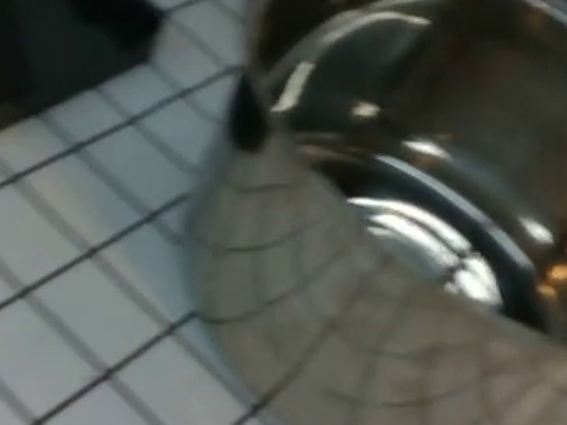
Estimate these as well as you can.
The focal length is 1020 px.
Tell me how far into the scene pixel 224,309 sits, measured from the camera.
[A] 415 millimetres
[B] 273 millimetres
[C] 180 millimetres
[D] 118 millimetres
[A]
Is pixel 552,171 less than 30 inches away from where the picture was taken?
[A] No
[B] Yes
[B]
